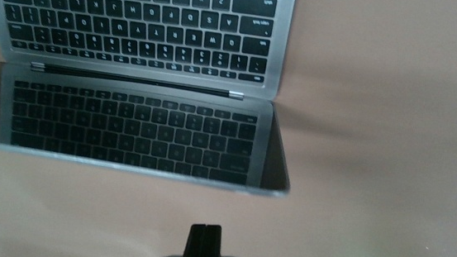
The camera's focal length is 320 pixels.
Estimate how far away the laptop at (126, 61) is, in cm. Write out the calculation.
True size ≈ 30.5 cm
Edges: (6, 61), (283, 61)
Apparent size = 283 − 6 = 277 px
Distance = focal length × true size ÷ apparent size = 320 × 30.5 ÷ 277 = 35.2 cm
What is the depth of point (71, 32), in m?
0.329
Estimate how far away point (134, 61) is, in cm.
33.4
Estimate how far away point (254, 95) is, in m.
0.336
